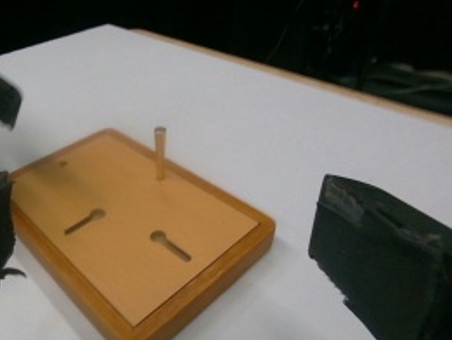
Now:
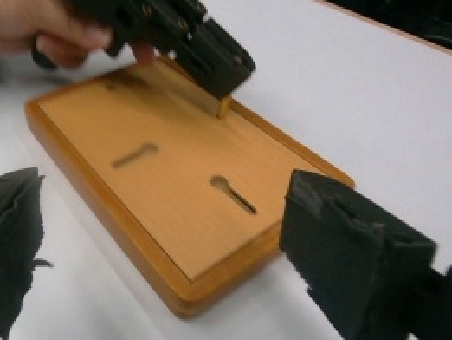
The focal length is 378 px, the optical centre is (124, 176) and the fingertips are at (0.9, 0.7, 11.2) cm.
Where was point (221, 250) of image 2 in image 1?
[160, 296]
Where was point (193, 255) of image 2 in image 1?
[135, 304]
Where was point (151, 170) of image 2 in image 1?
[99, 233]
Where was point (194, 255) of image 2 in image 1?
[136, 304]
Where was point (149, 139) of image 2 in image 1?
[97, 206]
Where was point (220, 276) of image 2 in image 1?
[160, 320]
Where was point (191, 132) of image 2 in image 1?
[134, 195]
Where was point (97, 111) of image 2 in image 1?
[52, 185]
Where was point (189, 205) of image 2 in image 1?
[132, 260]
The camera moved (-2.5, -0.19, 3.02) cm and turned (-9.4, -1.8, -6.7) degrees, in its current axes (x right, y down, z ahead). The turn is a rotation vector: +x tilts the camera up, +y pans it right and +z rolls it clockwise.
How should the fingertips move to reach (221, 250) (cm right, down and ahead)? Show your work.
In image 1: (160, 296)
Lens distortion: small
With the camera's turn undone = (160, 296) rotated by (9.4, 1.8, 6.7) degrees = (160, 235)
Shift in x = 160 − 221 = -61 px
Pixels from centre = 160 − 124 = 36 px
Depth = (focal length × move right − pixels from centre × move ahead) / shift = (378 × (-2.5) − 36 × 3.02) / (-61) = (-945 − 108.72) / (-61) = -1053.72 / (-61) = 17.3 cm
Right of the camera = (x − centre x) × depth / focal length = (221 − 124) × 17.3 / 378 = 4.4 cm
Down from the camera = (y − centre y) × depth / focal length = (250 − 176) × 17.3 / 378 = 3.4 cm
From the fingertips = (right, down, depth) − fingertips = (4.4, 3.4, 17.3) − (0.9, 0.7, 11.2) = (3.5, 2.7, 6.1) cm
Would closing now pinch that exact spot? no
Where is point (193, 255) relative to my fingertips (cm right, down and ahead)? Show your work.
In image 1: (135, 304)
Lens distortion: small
With the camera's turn undone = (135, 304) rotated by (9.4, 1.8, 6.7) degrees = (135, 239)
Shift in x = 135 − 193 = -58 px
Pixels from centre = 135 − 124 = 11 px
Depth = (focal length × move right − pixels from centre × move ahead) / shift = (378 × (-2.5) − 11 × 3.02) / (-58) = (-945 − 33.22) / (-58) = -978.22 / (-58) = 16.9 cm
Right of the camera = (x − centre x) × depth / focal length = (193 − 124) × 16.9 / 378 = 3.1 cm
Down from the camera = (y − centre y) × depth / focal length = (255 − 176) × 16.9 / 378 = 3.5 cm
From the fingertips = (right, down, depth) − fingertips = (3.1, 3.5, 16.9) − (0.9, 0.7, 11.2) = (2.2, 2.8, 5.7) cm
Would closing now pinch that exact spot? no
